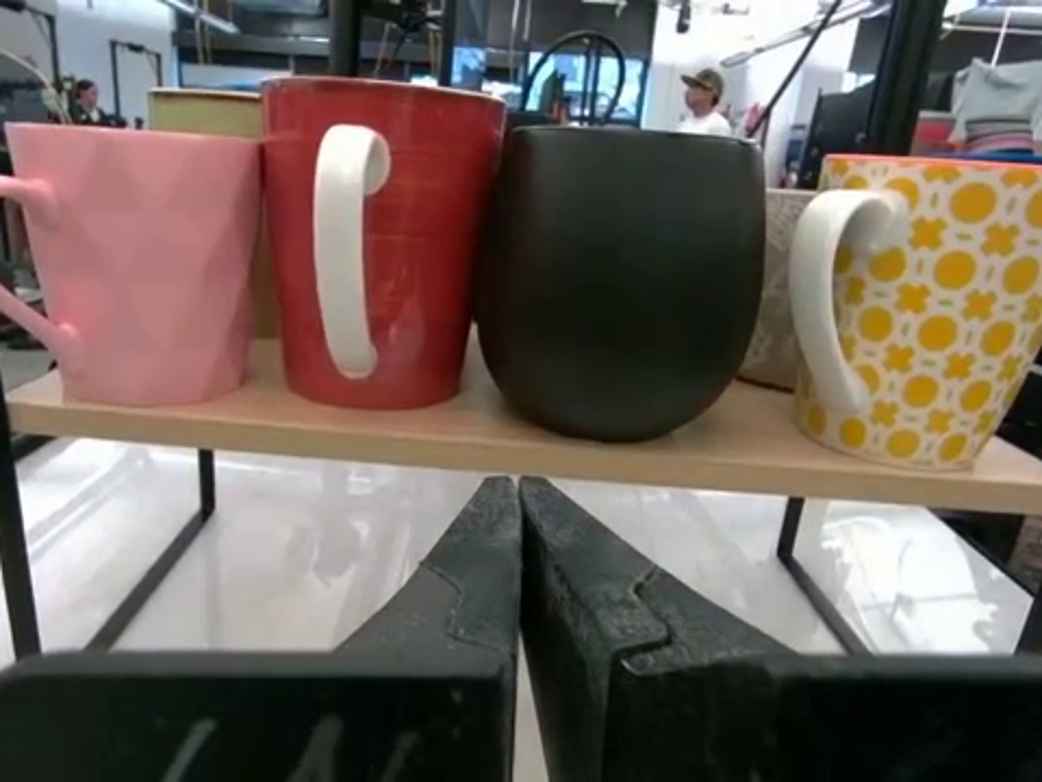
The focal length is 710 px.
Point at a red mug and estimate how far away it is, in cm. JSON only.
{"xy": [383, 148], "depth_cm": 24.1}
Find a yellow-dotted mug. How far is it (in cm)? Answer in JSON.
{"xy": [936, 242], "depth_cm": 23.2}
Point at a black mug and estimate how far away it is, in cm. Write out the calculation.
Position in the image: (624, 240)
Edges: (606, 440), (630, 128)
Size in the image = sqrt((630 - 606)^2 + (440 - 128)^2) = 313 px
Actual size ≈ 11.0 cm
Depth = focal length * actual size / size in the image = 710 * 11.0 / 313 = 25.0 cm
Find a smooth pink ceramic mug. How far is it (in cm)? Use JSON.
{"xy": [135, 196], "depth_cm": 24.4}
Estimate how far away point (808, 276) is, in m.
0.24
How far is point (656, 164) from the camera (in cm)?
22.4
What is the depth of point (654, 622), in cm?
6.3
